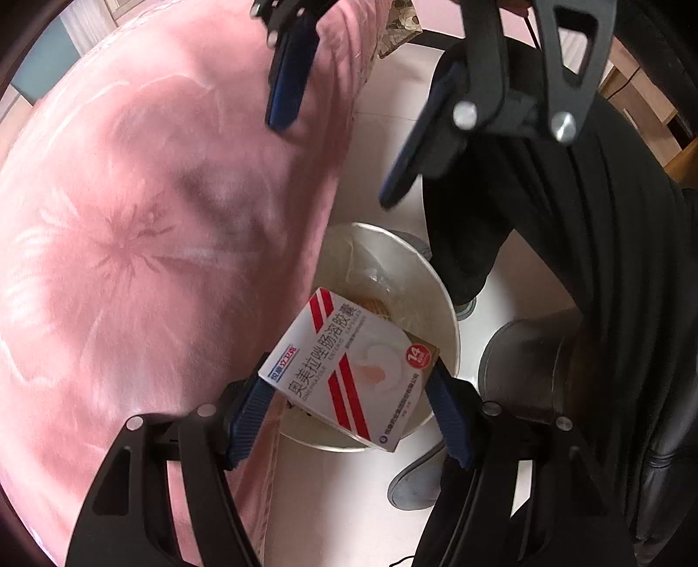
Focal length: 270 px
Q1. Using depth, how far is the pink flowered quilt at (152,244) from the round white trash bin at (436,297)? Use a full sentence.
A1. The distance separating the pink flowered quilt at (152,244) and the round white trash bin at (436,297) is roughly 28.0 centimeters.

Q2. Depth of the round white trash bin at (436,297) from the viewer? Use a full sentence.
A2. The camera's distance to the round white trash bin at (436,297) comes out to 29.7 centimeters.

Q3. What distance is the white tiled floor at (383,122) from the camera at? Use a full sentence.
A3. The camera depth at the white tiled floor at (383,122) is 69.2 centimeters.

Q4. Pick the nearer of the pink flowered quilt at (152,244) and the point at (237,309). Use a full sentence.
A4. Weighing the pink flowered quilt at (152,244) against the point at (237,309) for camera distance, the nearer is the pink flowered quilt at (152,244).

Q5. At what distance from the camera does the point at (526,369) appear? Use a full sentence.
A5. The distance from the camera to the point at (526,369) is 37.6 centimeters.

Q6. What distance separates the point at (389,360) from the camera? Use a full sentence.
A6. Judging by eye, the point at (389,360) is 9.0 centimeters from the camera.

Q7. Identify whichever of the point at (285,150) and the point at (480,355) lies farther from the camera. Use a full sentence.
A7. Depth comparison of the point at (285,150) and the point at (480,355): the farther is the point at (480,355).

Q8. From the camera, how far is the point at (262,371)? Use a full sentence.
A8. The point at (262,371) lies at roughly 8.6 centimeters from the camera.

